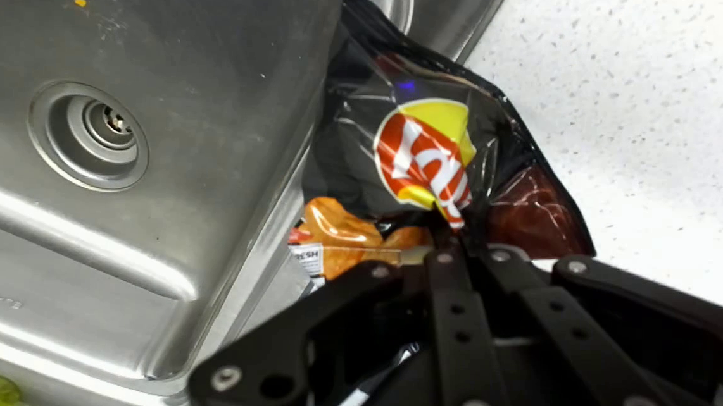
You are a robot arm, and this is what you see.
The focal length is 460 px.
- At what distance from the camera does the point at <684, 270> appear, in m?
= 0.290
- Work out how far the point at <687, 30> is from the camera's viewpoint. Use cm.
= 21.1
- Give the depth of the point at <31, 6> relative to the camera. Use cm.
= 36.9
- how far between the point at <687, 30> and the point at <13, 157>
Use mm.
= 559
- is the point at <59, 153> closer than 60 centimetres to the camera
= Yep.
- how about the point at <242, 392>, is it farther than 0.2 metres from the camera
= Nope.
